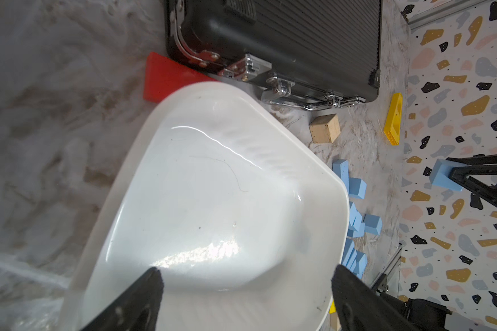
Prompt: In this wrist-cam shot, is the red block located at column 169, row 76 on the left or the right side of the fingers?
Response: left

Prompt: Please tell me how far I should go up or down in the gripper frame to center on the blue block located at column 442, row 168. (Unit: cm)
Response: 3.4 centimetres down

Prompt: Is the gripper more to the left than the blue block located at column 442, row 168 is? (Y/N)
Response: Y

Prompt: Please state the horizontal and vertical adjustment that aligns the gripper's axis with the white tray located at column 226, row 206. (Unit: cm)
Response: 2.1 centimetres left / 3.2 centimetres down

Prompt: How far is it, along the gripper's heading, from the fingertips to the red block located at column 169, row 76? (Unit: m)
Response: around 0.088 metres

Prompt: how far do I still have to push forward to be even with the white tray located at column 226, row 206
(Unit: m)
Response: around 0.091 metres

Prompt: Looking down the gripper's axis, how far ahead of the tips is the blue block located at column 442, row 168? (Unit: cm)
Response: around 17.2 centimetres

